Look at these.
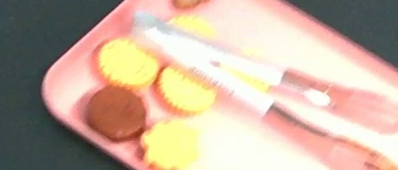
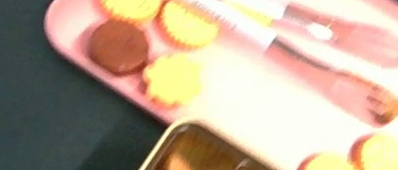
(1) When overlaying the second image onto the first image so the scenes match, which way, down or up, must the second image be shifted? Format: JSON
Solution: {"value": "down"}
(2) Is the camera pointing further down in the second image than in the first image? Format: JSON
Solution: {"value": "yes"}
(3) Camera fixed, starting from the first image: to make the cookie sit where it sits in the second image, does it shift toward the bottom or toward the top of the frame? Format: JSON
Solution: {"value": "toward the top"}
